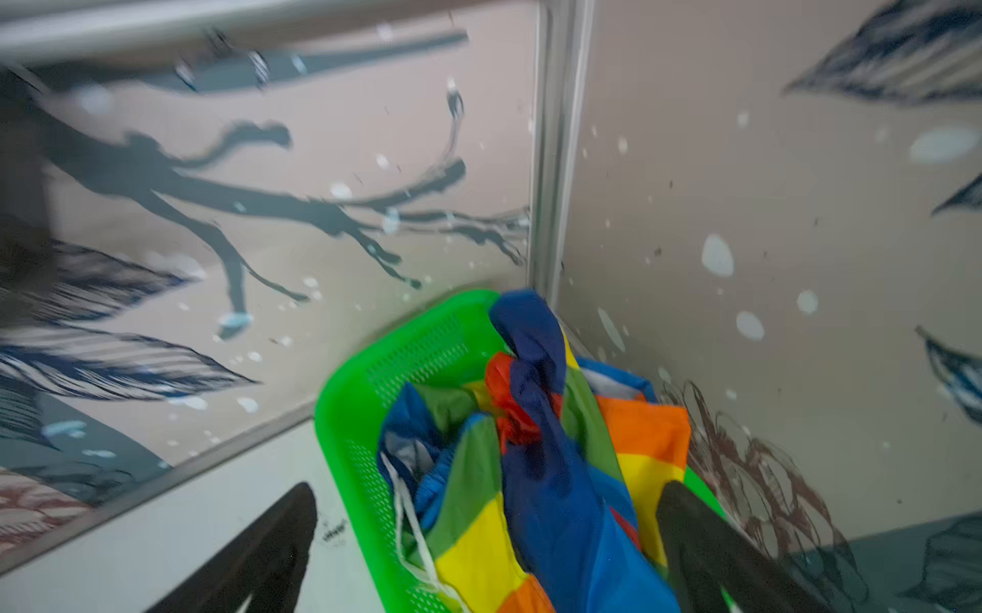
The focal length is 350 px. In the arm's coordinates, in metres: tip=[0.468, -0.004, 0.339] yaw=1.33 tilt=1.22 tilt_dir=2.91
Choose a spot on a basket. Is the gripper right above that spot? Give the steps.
Basket: pixel (346, 404)
Going straight down, the gripper lands at: (500, 592)
Offset right in the picture ≈ -0.165 m
Offset up in the picture ≈ 0.155 m
Picture right, in the arm's axes = (cos(yaw), sin(yaw)) = (cos(1.33), sin(1.33)) = (0.238, 0.971)
Picture up, in the arm's axes = (-sin(yaw), cos(yaw)) = (-0.971, 0.238)
Move = offset right × picture right + offset up × picture up = -0.165 × (0.238, 0.971) + 0.155 × (-0.971, 0.238) = (-0.190, -0.123) m
Target = tip + move = (0.468, -0.004) + (-0.190, -0.123) = (0.278, -0.127) m
Distance to move = √((-0.190)² + (-0.123)²) = 0.226 m
Lined up (within 0.02 m)? 0.226 ≥ 0.02, so no
